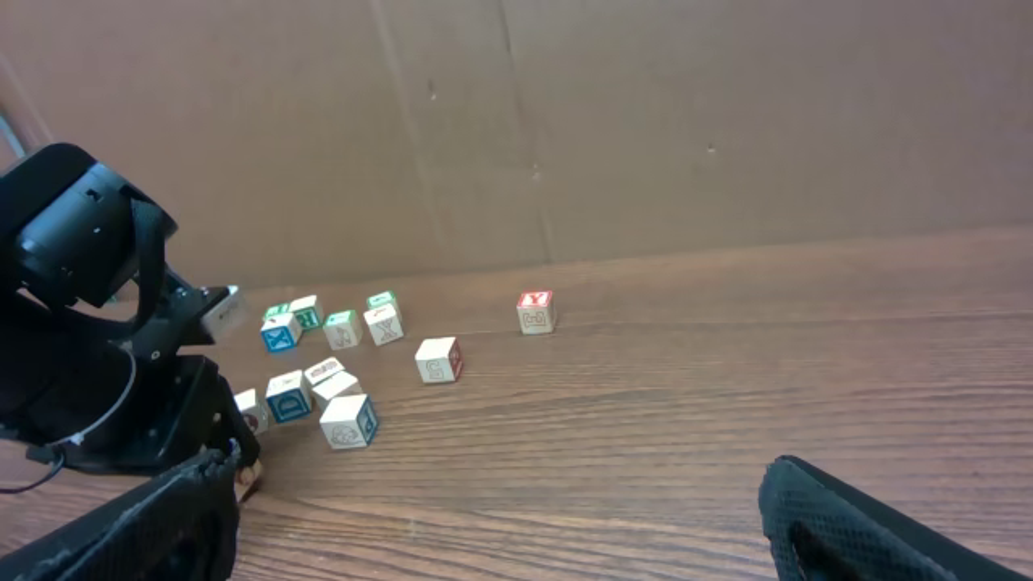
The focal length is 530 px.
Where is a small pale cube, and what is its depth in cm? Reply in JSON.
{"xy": [349, 422], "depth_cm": 39.4}
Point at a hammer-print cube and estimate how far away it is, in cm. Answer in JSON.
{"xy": [536, 309], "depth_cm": 49.5}
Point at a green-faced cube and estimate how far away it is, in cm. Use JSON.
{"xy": [307, 307], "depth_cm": 61.1}
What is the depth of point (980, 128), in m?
0.476
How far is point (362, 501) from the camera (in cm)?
35.3
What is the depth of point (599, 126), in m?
0.566
